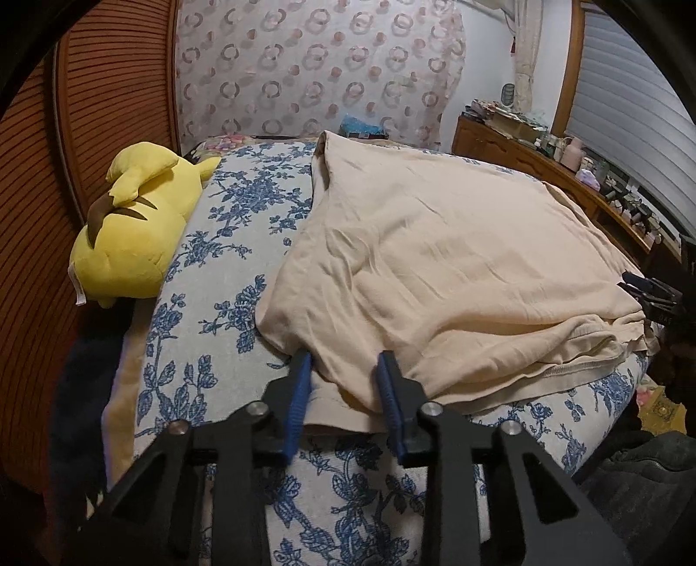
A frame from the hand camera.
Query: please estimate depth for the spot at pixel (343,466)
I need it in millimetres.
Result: 94
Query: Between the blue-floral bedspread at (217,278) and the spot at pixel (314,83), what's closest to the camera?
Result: blue-floral bedspread at (217,278)
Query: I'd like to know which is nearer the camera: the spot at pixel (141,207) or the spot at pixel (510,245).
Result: spot at pixel (510,245)
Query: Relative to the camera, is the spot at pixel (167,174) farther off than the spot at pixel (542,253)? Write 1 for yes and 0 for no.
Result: 1
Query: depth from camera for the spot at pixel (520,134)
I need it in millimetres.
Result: 1305
